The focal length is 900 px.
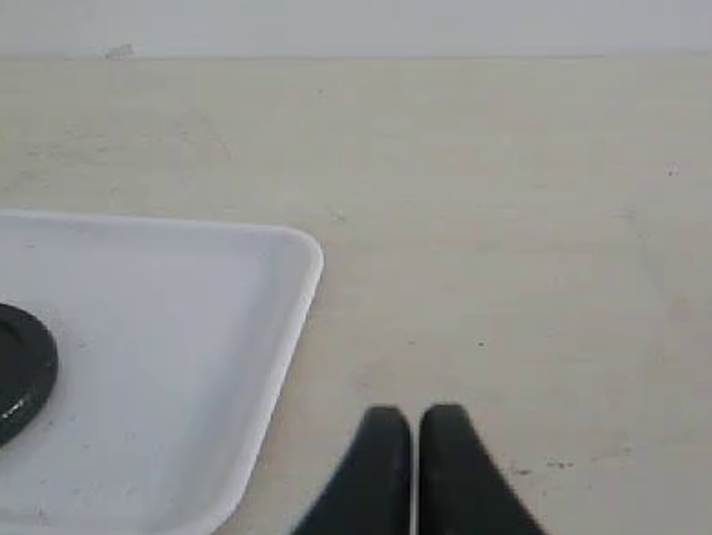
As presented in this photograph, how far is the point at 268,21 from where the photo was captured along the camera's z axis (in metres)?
0.657

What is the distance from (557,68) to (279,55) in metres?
0.206

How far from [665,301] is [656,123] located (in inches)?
7.31

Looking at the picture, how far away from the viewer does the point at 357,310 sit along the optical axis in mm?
427

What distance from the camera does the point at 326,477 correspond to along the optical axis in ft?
1.137

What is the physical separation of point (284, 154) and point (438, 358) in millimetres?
208

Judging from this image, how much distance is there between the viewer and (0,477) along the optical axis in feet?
1.176

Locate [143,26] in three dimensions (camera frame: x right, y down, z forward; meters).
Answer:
(-0.155, -0.176, 0.670)

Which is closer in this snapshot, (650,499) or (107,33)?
(650,499)

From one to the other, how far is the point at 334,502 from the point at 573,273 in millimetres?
366

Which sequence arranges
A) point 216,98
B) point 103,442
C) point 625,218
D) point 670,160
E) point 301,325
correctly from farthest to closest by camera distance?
1. point 216,98
2. point 670,160
3. point 625,218
4. point 301,325
5. point 103,442

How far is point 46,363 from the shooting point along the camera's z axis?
1.285 ft

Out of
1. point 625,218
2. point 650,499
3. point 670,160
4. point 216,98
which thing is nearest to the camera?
point 650,499

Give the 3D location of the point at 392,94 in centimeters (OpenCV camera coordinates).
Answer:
(2.5, -11.9, 61.5)

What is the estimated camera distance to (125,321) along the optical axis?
42.9 centimetres

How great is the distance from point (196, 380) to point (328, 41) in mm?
345

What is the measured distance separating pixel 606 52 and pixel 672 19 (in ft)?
0.166

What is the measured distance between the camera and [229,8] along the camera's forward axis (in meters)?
0.654

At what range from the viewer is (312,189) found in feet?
1.700

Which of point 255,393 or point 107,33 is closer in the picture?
point 255,393

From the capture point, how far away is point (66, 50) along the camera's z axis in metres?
0.688

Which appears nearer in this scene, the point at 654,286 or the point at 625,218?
the point at 654,286

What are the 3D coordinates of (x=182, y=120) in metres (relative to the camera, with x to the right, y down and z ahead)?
(-0.113, -0.097, 0.600)
